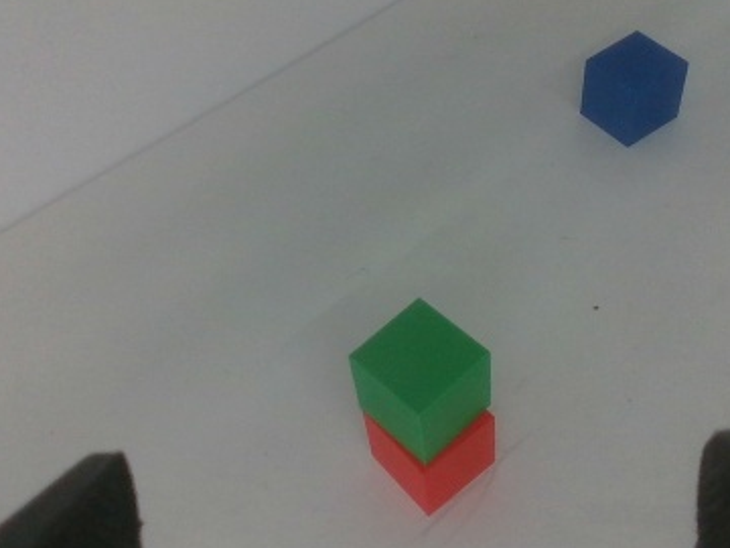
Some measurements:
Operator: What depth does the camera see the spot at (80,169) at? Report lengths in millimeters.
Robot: 706 millimeters.
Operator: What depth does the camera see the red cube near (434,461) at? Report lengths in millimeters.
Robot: 483 millimeters.
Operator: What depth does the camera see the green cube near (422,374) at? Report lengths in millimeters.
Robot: 448 millimeters.
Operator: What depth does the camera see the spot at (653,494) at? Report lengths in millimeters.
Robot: 507 millimeters.
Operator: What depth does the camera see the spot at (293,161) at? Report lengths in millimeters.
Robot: 728 millimeters.
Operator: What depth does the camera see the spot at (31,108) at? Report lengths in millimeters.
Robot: 650 millimeters.
